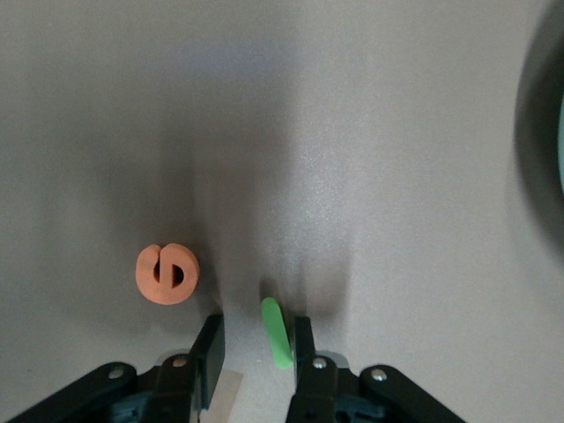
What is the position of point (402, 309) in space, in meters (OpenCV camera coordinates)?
(0.058, 0.048, 0.167)

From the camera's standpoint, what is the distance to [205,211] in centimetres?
15.0

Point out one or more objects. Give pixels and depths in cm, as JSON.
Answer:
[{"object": "green bar", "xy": [276, 331], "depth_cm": 15.3}]

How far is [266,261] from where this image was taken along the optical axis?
0.511ft

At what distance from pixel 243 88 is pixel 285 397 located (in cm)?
14.6

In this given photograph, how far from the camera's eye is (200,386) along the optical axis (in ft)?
0.387

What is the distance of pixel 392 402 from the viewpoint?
0.318ft

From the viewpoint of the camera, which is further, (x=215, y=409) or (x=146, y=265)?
(x=215, y=409)

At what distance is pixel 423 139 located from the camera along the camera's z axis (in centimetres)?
15.7

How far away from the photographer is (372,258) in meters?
0.161

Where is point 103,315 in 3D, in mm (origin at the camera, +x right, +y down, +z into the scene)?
(-80, 46, 150)

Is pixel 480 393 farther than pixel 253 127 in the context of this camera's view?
Yes

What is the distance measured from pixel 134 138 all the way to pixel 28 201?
0.051 metres

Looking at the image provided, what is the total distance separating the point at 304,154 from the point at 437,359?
0.407ft

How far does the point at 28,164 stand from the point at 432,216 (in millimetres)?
179

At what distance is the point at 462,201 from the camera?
163 mm

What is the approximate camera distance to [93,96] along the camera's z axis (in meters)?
0.139
